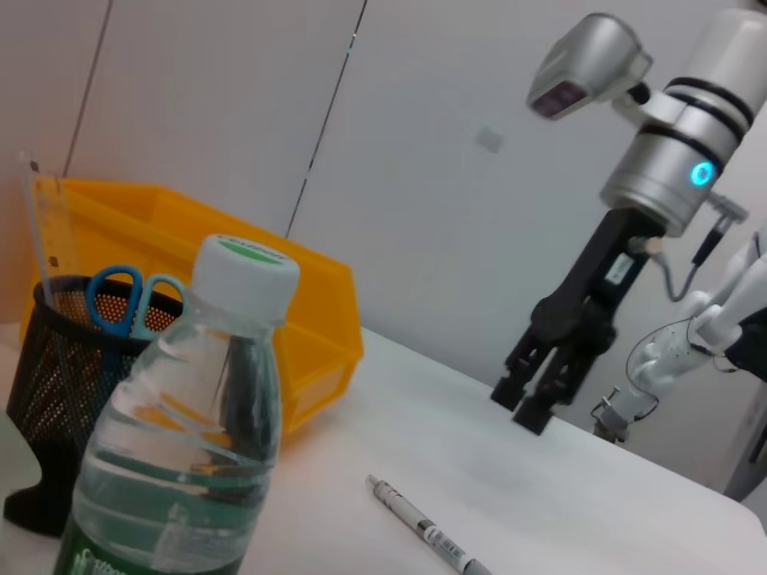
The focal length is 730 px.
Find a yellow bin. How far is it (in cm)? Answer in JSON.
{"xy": [301, 347], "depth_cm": 57.0}
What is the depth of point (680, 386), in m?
2.325
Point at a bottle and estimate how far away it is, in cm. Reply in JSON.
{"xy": [181, 455], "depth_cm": 21.5}
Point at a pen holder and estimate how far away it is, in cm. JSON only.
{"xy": [60, 383], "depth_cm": 33.2}
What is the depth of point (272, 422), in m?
0.234
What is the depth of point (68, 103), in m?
0.518
